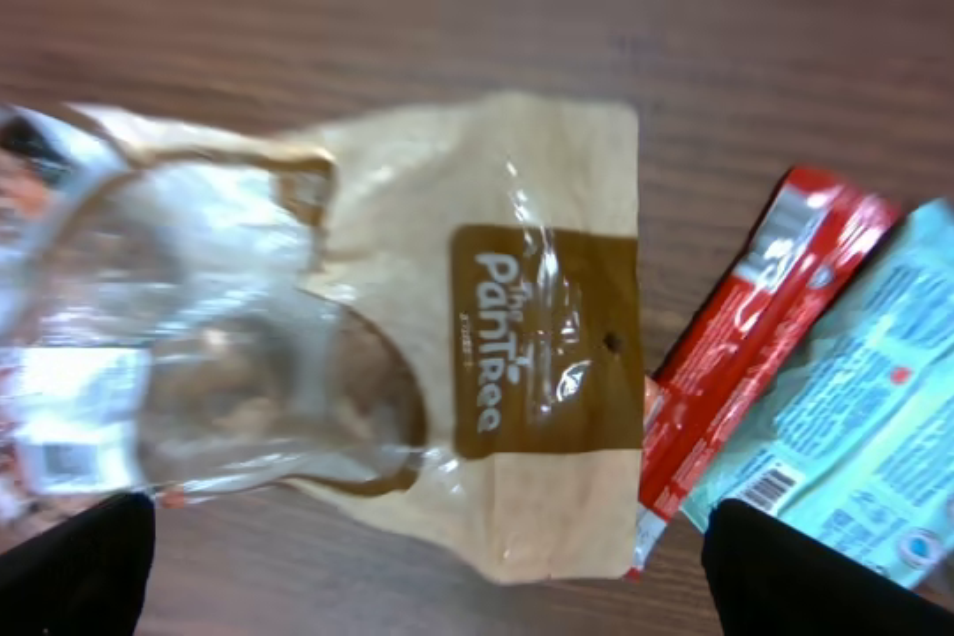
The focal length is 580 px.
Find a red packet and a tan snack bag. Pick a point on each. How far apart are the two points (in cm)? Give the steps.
Red packet: pixel (748, 336), depth ≈ 18.9 cm
Tan snack bag: pixel (405, 336), depth ≈ 17.4 cm
Difference in the image plane ≈ 11.3 cm
Depth difference = 18.9 − 17.4 = 1.5 cm
Straight-line distance = √(difference in the image plane² + depth difference²) = √(11.3² + 1.5²) = 11.4 cm
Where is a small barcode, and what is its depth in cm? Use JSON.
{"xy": [757, 486], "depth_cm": 19.2}
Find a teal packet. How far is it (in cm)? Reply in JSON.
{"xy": [882, 407], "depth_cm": 18.1}
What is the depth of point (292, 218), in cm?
19.1
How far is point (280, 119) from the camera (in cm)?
19.7
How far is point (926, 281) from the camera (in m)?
0.173
